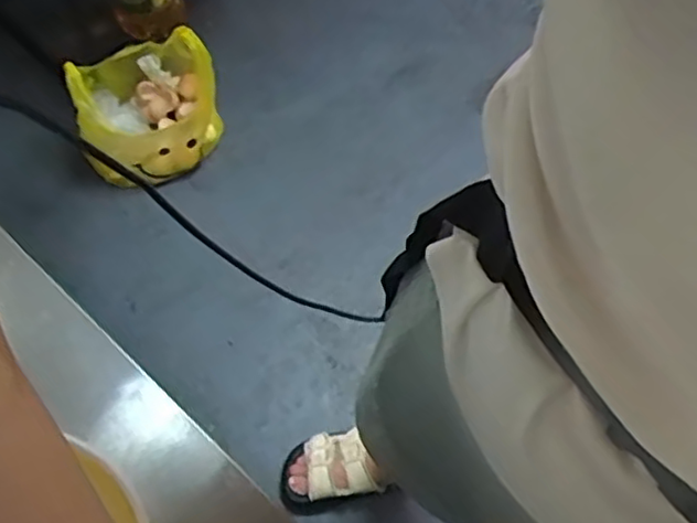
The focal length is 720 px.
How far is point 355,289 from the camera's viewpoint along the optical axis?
4.344 feet

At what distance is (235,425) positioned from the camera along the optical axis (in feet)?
4.042

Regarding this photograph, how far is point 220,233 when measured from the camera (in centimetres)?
129.0

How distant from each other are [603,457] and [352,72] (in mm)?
1058

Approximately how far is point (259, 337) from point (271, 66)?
0.454 m

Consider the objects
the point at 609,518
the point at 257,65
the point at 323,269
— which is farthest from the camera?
the point at 323,269

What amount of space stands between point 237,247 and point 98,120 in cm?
31.7

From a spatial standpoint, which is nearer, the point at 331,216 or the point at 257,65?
the point at 257,65

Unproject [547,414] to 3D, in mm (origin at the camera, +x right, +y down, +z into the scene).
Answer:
(87, 66, 315)

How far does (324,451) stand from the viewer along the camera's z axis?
113.5 cm

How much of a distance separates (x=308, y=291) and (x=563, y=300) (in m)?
1.039

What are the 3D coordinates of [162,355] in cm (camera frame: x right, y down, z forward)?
(-32.5, 16.5, 126.6)

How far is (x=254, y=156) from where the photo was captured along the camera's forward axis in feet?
4.222

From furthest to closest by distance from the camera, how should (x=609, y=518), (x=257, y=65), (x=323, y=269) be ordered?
(x=323, y=269) → (x=257, y=65) → (x=609, y=518)

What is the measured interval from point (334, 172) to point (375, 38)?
0.818ft

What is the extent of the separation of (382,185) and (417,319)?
93.4cm

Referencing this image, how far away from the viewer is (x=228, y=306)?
1.229 m

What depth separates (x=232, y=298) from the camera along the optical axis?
1.221 metres

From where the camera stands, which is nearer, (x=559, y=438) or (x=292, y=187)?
(x=559, y=438)

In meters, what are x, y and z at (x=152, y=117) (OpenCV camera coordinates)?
(-0.348, -0.256, 1.285)

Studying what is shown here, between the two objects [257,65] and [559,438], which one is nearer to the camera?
[559,438]

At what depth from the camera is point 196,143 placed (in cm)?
122.6

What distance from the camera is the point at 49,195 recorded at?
4.018 ft
